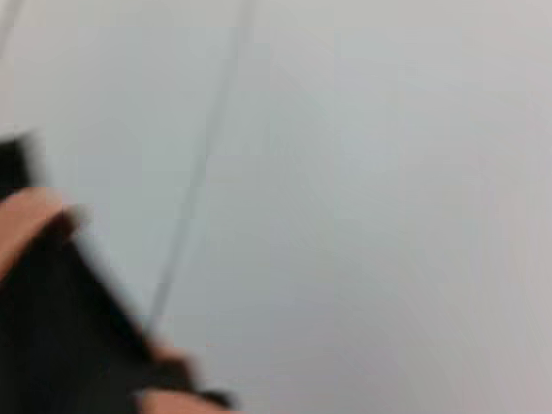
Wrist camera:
Prompt: Depth of point (266, 178) from the viewer?
Response: About 23.7 in

Prompt: I'd like the distance from the camera to point (110, 13).
Response: About 30.4 in

Prompt: Which is the more distant of point (325, 244) and point (42, 90)?
Response: Point (42, 90)

Prompt: Find the distance between point (351, 184) and the camera.
Response: About 22.0 in

Prompt: Checking: how far is point (454, 257) from my camera right now?
Response: About 19.6 in

Prompt: Point (126, 278) is less than 10 in from camera, true?
Response: No

